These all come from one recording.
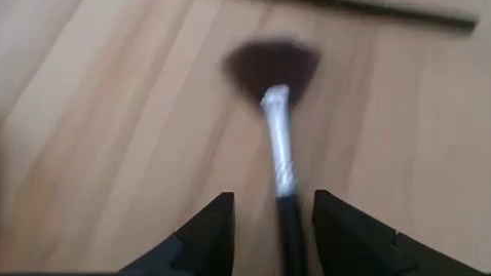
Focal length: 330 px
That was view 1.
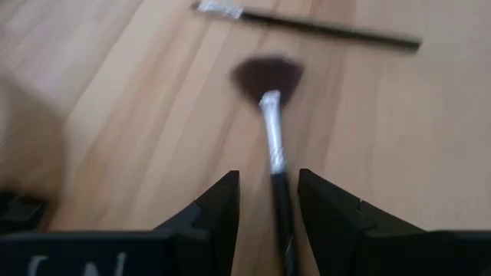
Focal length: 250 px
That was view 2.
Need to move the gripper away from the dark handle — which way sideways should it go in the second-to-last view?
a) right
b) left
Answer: b)
